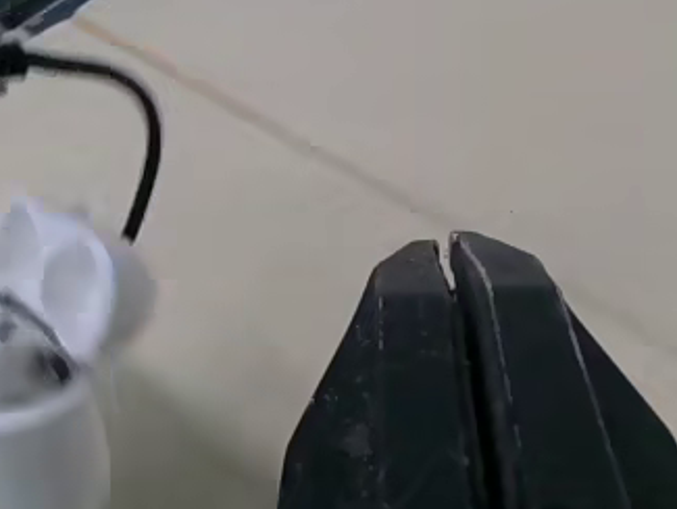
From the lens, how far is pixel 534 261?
0.085 metres

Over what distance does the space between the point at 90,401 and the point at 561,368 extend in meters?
0.093

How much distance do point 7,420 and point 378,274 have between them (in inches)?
3.04

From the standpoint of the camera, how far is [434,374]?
69mm

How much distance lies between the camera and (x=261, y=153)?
1.546ft

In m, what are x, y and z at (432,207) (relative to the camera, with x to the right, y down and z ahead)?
(0.046, -0.023, 0.394)

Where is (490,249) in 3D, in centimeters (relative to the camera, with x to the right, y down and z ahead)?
(1.7, -0.1, 9.1)

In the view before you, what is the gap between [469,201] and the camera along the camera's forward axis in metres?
0.387

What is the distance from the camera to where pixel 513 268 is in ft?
0.274

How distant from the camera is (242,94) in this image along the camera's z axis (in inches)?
20.55

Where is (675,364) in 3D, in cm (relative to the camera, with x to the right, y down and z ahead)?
(12.2, 4.0, 29.2)

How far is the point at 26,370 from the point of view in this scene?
13.5 centimetres

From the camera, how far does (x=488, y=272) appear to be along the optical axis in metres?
0.082

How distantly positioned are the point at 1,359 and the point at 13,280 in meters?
0.025

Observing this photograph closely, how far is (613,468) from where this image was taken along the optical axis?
62mm
